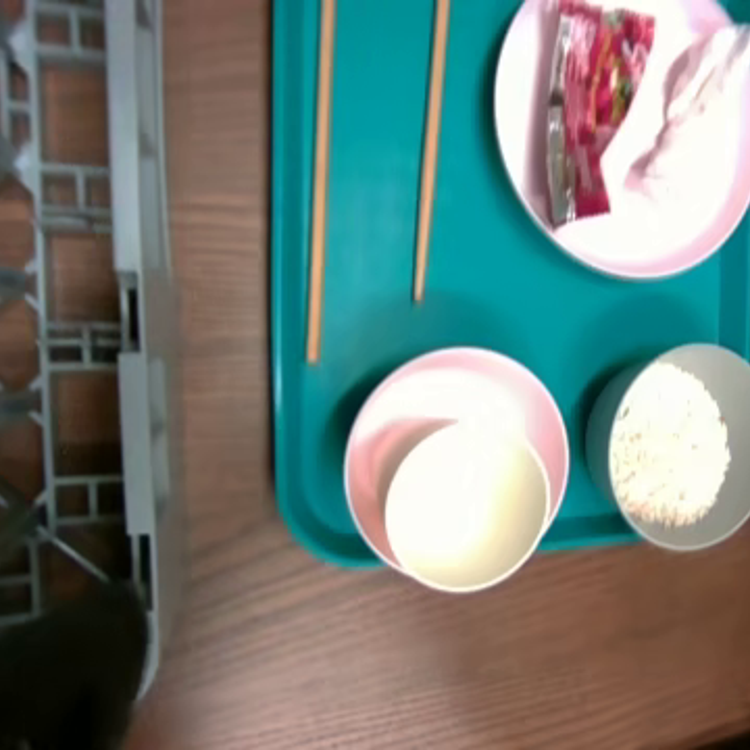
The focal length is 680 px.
Q1. Advance the TCP 200 mm along its approach direction: would it remain short of the chopstick near <438, 48>? Yes or no?
A1. yes

Q2. How far does the TCP still need to travel forward to reach the level of the teal plastic serving tray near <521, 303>?
A2. roughly 305 mm

Q3. What horizontal-and-vertical displacement aligns the gripper with the chopstick near <438, 48>?
A3. left by 12 mm and up by 71 mm

Q4. Horizontally speaking, is the teal plastic serving tray right of the tool tip? Yes or no?
A4. yes

